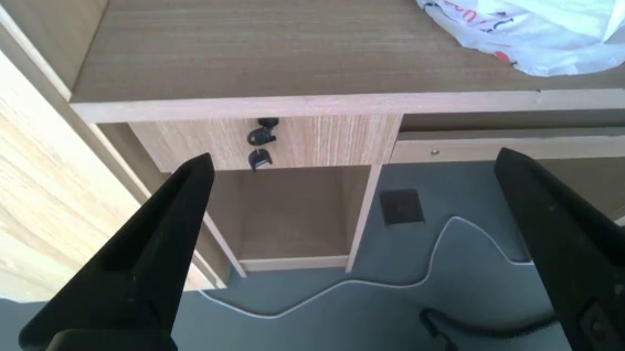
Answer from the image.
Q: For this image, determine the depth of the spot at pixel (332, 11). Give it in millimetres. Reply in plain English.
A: The distance from the camera to the spot at pixel (332, 11) is 405 millimetres.
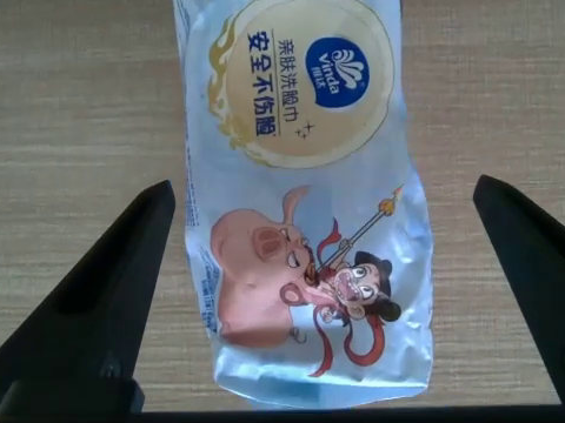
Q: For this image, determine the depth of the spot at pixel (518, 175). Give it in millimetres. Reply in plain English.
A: The distance from the camera to the spot at pixel (518, 175) is 212 millimetres.
